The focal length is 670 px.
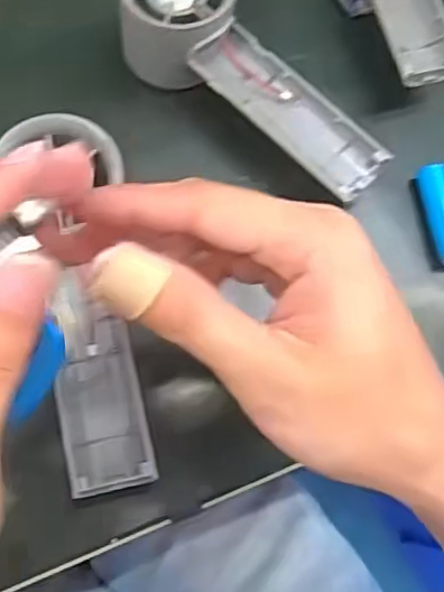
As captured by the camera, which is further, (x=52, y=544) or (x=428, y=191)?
(x=428, y=191)

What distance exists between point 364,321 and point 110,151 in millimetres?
146

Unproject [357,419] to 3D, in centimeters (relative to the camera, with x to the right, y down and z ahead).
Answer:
(3.9, 3.5, 20.1)

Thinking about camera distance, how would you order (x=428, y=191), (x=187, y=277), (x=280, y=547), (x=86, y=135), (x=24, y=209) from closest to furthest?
(x=24, y=209) < (x=187, y=277) < (x=86, y=135) < (x=428, y=191) < (x=280, y=547)

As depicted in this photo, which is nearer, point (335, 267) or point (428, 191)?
point (335, 267)

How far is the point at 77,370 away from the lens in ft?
0.939

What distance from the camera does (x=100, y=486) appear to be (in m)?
0.279

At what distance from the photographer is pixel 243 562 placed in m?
0.417

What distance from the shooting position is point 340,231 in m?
0.198

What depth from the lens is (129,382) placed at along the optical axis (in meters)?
0.289

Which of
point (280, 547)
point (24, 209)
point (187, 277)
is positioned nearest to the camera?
point (24, 209)

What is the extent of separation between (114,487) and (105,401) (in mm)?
35

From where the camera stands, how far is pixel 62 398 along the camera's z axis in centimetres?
28.1

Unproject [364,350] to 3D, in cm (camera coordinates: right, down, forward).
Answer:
(4.0, 1.5, 19.7)

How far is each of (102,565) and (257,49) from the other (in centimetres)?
34.3

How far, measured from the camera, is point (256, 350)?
199mm

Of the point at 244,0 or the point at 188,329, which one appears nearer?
the point at 188,329

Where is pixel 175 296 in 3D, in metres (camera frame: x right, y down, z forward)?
(-0.013, 0.000, 0.190)

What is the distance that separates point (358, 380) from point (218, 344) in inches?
1.61

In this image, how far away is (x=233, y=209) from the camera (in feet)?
0.653

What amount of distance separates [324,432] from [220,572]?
0.247m

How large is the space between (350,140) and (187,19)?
9.9 cm

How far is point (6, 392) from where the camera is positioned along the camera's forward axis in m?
0.170
